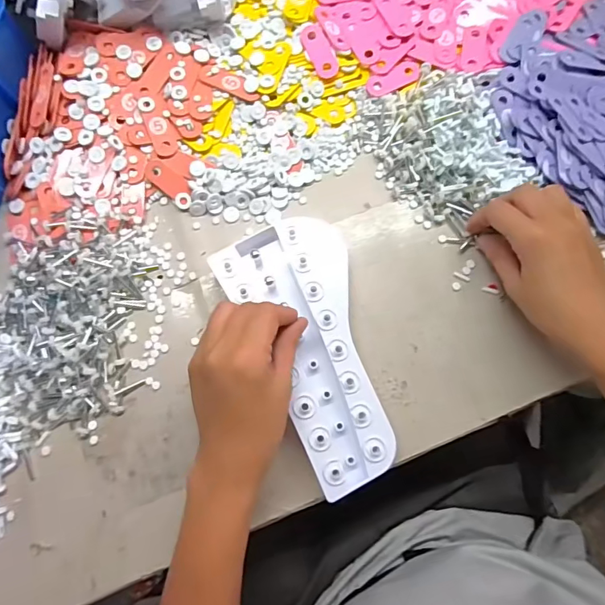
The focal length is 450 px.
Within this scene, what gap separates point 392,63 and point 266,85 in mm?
134

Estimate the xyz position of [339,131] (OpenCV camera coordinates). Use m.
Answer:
(0.037, -0.181, 0.455)

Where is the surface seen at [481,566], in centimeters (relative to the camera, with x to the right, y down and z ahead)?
(15.5, 22.7, 40.8)

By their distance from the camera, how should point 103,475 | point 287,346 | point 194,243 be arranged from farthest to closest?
point 194,243 → point 103,475 → point 287,346

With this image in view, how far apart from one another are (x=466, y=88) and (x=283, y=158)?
0.199m

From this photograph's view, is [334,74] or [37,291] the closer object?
[37,291]

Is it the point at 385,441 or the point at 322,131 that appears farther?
the point at 322,131

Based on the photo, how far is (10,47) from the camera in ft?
1.367

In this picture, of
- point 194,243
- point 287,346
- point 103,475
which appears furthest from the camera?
point 194,243

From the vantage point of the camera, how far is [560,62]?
0.441 metres

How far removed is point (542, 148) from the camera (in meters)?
0.427

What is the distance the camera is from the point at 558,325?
1.198 feet

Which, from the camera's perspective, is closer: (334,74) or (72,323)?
(72,323)

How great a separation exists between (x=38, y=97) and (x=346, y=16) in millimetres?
330

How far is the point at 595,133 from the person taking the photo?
0.425 m

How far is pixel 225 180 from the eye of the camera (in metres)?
0.438

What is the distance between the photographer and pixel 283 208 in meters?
0.443

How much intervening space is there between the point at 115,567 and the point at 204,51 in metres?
0.488

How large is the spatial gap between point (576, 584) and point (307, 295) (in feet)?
1.053

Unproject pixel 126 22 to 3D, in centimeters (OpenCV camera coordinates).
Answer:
(-18.8, -29.9, 45.1)

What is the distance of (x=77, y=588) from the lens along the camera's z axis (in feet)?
1.233

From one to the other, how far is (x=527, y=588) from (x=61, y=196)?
543mm

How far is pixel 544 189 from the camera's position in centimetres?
38.2
